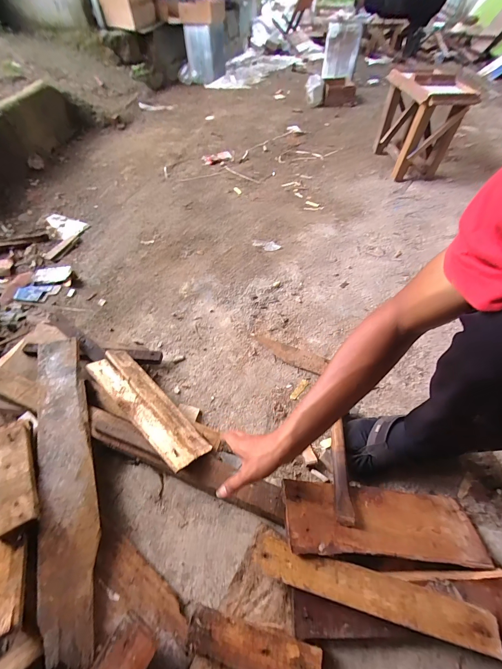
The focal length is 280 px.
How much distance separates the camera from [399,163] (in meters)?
1.210

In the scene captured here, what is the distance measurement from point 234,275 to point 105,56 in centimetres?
220.8

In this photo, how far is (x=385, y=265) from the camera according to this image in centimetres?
93.7

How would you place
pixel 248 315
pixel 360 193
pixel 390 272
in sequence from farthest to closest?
pixel 360 193, pixel 390 272, pixel 248 315

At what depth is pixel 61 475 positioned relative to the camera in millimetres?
475

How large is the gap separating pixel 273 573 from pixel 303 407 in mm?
230

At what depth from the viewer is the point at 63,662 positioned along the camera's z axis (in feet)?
1.130

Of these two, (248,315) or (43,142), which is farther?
(43,142)

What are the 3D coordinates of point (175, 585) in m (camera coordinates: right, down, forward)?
(-0.116, 0.384, 0.429)

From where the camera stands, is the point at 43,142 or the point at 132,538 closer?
the point at 132,538

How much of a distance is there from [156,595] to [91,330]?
620 mm

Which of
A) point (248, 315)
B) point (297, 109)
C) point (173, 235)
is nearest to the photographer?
point (248, 315)

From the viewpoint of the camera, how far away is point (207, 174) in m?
1.332

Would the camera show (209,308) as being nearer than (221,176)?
Yes

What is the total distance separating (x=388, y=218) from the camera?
110.3 centimetres

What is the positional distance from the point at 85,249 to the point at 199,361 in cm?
64.7

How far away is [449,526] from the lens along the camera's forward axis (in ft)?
1.493

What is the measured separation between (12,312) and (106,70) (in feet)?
6.826

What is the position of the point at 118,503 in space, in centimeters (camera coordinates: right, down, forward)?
(-23.4, 29.8, 49.5)

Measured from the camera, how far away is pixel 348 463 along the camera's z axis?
0.533 m

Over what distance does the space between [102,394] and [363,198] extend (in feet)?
3.967

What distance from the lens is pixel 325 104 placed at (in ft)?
6.088

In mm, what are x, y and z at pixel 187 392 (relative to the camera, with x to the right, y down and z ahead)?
(-151, 137, 661)
